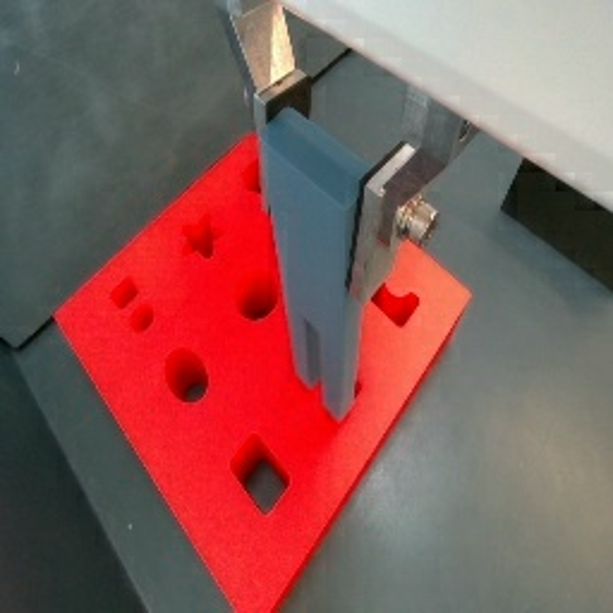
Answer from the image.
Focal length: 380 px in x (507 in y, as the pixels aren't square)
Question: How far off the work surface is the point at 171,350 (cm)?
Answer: Its height is 5.0 cm.

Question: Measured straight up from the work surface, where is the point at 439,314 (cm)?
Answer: Its height is 4.9 cm.

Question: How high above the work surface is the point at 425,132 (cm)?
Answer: It's 21.9 cm up.

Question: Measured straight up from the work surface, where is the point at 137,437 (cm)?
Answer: Its height is 5.0 cm.

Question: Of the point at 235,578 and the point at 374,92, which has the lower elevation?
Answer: It's the point at 374,92.

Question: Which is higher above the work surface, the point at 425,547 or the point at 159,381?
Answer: The point at 159,381 is higher.

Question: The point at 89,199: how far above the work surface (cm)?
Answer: It's 3.9 cm up.

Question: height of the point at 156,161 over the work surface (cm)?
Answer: Its height is 3.0 cm.

